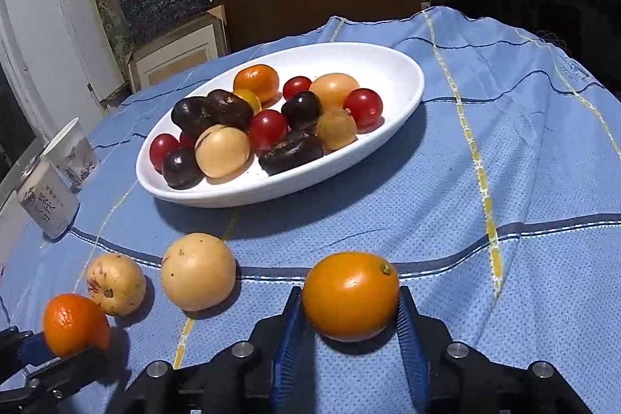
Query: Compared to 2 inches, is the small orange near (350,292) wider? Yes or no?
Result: no
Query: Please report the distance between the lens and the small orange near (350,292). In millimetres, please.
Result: approximately 101 millimetres
